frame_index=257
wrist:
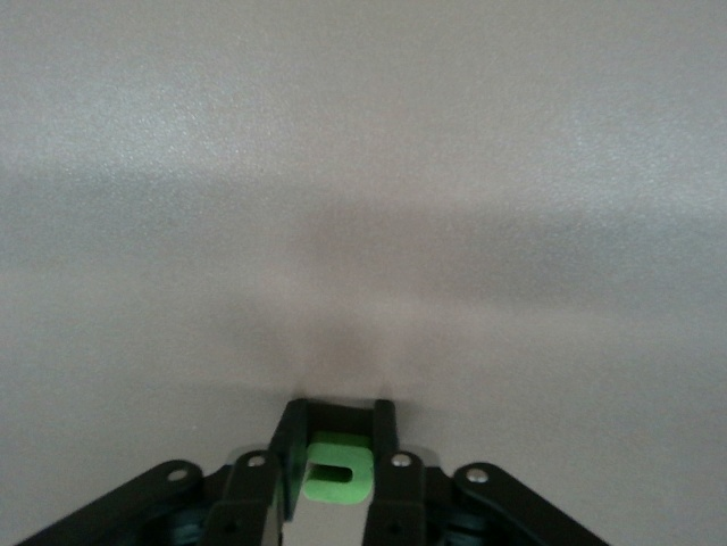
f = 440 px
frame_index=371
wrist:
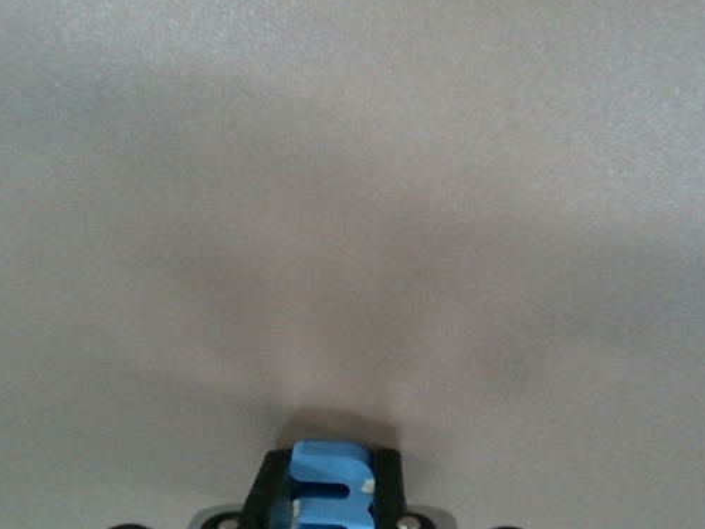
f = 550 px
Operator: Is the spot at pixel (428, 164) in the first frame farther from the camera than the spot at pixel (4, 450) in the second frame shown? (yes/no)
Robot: no
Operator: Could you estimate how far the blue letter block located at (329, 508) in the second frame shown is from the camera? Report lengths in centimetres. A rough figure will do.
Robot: approx. 15 cm
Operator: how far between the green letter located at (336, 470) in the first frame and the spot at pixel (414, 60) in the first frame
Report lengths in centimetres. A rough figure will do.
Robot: approx. 14 cm
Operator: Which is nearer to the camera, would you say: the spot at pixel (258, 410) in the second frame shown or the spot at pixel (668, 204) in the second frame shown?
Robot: the spot at pixel (668, 204) in the second frame shown
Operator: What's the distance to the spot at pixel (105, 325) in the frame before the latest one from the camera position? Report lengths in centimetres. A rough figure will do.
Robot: approx. 15 cm
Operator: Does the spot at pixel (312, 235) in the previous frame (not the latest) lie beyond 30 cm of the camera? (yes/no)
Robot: no
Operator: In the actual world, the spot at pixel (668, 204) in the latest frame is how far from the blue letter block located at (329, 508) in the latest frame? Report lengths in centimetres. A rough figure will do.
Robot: approx. 12 cm
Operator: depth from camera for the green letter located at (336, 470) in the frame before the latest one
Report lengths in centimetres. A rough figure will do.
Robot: approx. 15 cm
